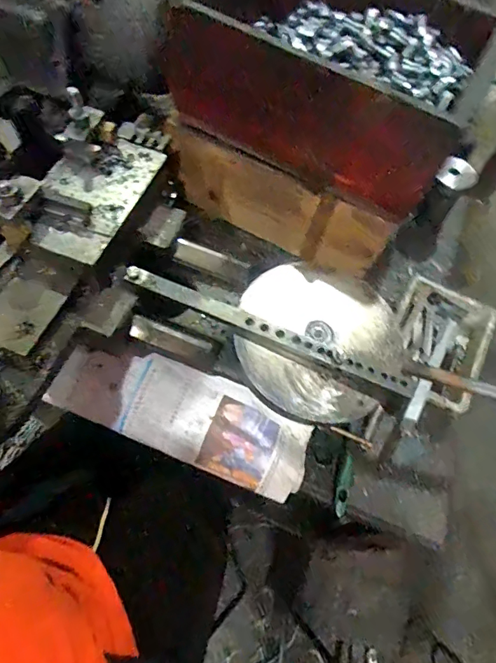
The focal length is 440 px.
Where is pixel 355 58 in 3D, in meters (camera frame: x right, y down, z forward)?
(0.136, -0.346, 0.529)

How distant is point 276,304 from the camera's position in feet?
1.71

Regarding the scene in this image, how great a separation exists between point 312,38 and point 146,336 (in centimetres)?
45.5

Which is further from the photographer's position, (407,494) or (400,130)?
(407,494)

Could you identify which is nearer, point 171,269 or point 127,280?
point 127,280

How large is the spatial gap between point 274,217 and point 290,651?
1.01m

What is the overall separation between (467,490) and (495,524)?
0.12 m

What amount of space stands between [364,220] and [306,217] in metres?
0.09

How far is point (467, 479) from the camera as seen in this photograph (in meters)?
1.46

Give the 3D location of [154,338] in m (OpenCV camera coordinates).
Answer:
(-0.108, 0.006, 0.502)

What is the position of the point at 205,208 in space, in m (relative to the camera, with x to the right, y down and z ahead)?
(-0.071, -0.207, 0.712)

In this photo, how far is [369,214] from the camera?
57.2 centimetres

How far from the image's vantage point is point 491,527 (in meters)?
1.43

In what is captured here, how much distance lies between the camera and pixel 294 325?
518 millimetres

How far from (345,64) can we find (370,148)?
124mm

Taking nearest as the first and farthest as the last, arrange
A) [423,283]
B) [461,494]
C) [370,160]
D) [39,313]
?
[39,313]
[370,160]
[423,283]
[461,494]

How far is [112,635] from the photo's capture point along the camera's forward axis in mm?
448

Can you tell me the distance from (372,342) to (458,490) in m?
1.16

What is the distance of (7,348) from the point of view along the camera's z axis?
17.46 inches

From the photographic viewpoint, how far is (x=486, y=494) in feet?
4.70

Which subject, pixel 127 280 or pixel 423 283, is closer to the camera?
pixel 127 280

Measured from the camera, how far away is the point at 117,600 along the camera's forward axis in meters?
0.48

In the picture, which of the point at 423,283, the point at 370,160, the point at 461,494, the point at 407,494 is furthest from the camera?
the point at 461,494
